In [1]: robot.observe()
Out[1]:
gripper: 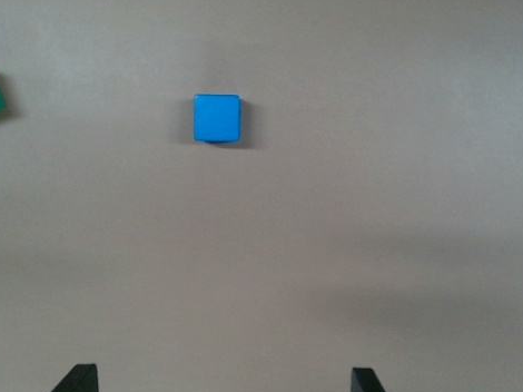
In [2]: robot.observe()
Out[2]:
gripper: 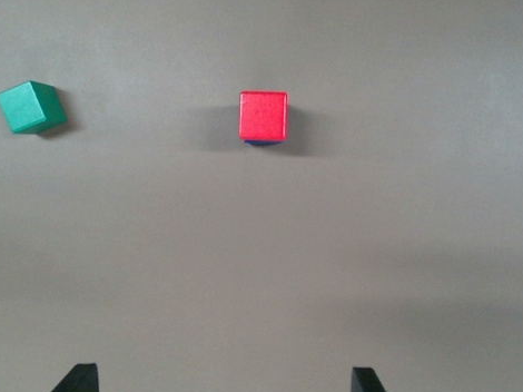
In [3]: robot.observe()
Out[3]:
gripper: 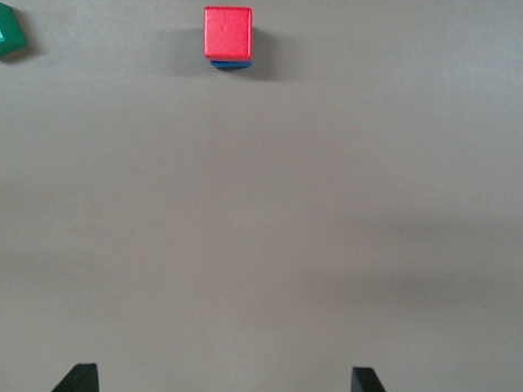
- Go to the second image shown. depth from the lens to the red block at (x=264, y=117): 18 in
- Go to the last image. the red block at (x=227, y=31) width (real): 2 in
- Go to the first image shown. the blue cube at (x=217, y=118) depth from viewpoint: 18 in
